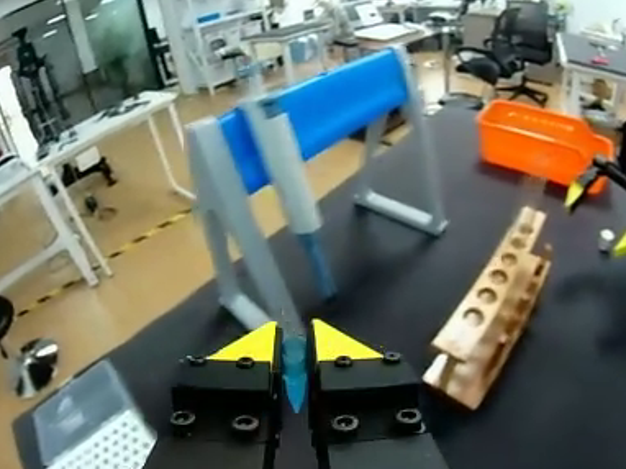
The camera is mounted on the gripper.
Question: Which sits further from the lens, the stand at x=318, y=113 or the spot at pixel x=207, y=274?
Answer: The spot at pixel x=207, y=274

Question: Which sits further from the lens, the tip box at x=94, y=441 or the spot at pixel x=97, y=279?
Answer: The spot at pixel x=97, y=279

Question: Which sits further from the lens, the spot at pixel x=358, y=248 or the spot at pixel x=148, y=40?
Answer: The spot at pixel x=148, y=40

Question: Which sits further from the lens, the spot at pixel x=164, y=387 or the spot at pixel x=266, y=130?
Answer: The spot at pixel x=164, y=387

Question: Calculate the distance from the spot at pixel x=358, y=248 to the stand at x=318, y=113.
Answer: 24.8cm

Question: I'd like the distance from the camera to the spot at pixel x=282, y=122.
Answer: 25.5cm

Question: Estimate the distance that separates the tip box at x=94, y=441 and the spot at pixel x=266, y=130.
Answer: 33.5cm

